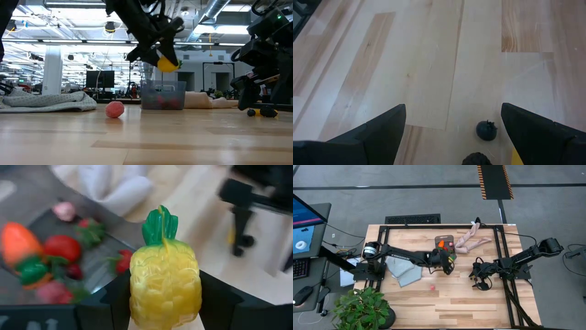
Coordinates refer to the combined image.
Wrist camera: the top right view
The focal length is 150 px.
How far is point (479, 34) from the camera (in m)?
0.162
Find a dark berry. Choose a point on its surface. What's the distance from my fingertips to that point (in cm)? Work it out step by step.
Where the fingertips would meet: at (454, 109), depth ~ 10.9 cm
Dark berry: at (486, 129), depth ~ 11.2 cm
Ahead = object depth - fingertip depth = 11.2 - 10.9 = 0.3 cm
Right of the fingertips ~ 2.4 cm
Down from the fingertips ~ 1.6 cm
Straight-line distance = sqrt(ahead**2 + right**2 + down**2) = sqrt(0.3**2 + 2.4**2 + 1.6**2) = 2.9 cm
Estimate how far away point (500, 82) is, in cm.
13.4
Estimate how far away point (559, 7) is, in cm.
15.2
